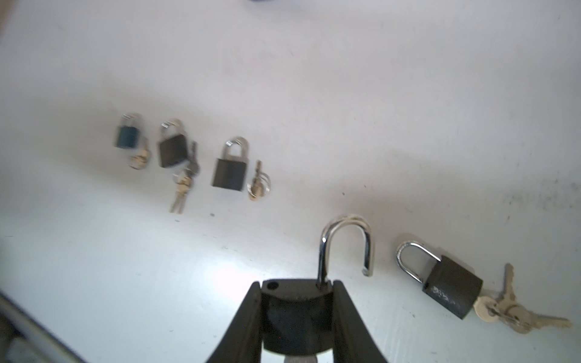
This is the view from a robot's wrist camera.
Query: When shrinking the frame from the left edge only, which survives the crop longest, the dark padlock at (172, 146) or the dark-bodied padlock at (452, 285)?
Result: the dark-bodied padlock
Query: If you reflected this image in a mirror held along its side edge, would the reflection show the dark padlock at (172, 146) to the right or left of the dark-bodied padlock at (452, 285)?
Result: right
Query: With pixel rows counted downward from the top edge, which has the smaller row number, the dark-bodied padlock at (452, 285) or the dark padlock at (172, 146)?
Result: the dark padlock
